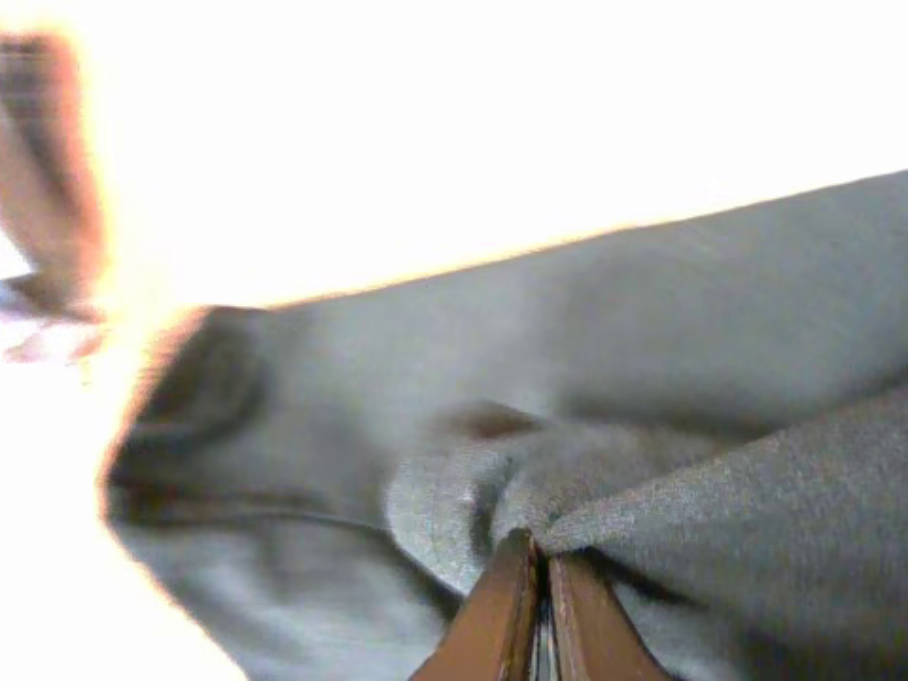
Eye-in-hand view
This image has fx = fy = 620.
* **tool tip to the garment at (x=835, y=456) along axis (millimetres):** 32
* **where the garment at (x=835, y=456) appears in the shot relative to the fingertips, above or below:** above
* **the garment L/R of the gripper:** right
